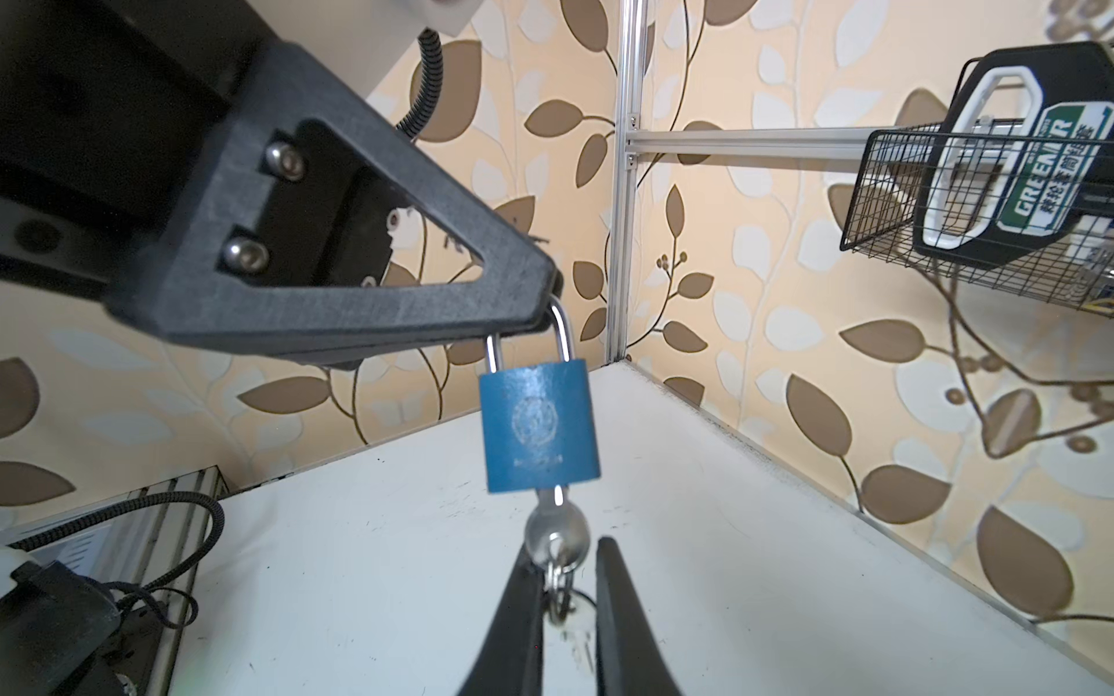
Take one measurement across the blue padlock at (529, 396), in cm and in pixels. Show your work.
Actual size ~ 2.4 cm
Edges: (480, 402), (589, 390)
Size in the image = sqrt((589 - 480)**2 + (402 - 390)**2) = 110 px
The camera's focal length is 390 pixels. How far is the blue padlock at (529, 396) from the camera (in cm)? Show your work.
Depth = focal length * actual size / size in the image = 390 * 2.4 / 110 = 8.5 cm
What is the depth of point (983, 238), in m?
0.281
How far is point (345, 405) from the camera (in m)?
0.639
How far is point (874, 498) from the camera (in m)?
0.516
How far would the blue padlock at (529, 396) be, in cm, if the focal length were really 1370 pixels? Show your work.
Depth = focal length * actual size / size in the image = 1370 * 2.4 / 110 = 29.9 cm
